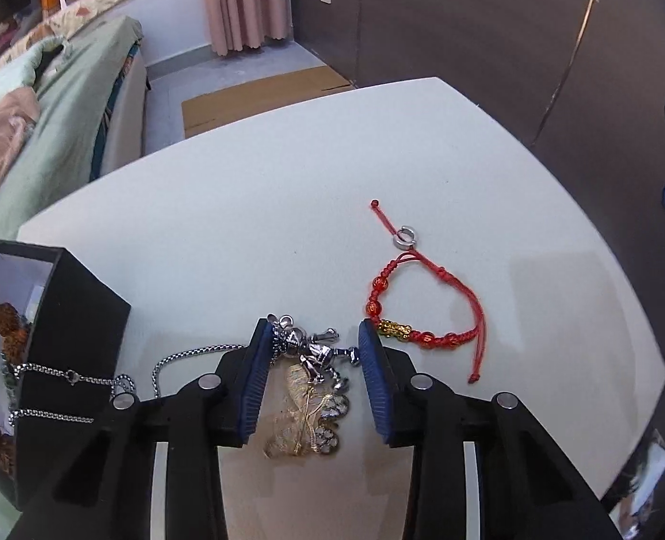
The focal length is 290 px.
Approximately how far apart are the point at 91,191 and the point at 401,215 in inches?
9.10

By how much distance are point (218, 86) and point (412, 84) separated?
1.174 m

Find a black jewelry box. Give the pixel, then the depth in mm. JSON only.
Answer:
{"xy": [76, 311], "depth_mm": 87}

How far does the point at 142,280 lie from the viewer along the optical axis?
140mm

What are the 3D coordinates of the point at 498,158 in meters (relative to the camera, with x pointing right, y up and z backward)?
(0.133, 0.086, -0.194)

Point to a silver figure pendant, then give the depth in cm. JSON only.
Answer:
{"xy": [311, 354], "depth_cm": 12.3}

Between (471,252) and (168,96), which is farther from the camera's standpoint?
(168,96)

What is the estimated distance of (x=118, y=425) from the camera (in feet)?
0.174

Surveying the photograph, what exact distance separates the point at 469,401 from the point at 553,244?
0.150 metres

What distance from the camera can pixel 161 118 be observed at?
0.942m

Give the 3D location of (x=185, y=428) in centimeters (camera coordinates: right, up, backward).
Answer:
(-3.5, -3.9, -5.8)

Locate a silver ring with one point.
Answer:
(405,237)

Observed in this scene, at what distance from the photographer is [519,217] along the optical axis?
16.8 cm

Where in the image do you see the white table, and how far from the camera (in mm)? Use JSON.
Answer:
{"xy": [265, 196], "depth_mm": 168}

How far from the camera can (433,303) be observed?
14.1cm

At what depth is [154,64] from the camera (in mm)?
1063

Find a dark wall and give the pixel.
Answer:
(505,19)

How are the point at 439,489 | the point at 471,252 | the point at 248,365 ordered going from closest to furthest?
the point at 439,489, the point at 248,365, the point at 471,252

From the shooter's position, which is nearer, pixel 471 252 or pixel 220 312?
pixel 220 312

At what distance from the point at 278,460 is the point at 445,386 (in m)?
0.078

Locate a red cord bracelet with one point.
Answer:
(428,311)

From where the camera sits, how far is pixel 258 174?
0.579 feet

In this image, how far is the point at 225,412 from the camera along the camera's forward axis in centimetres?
6.9
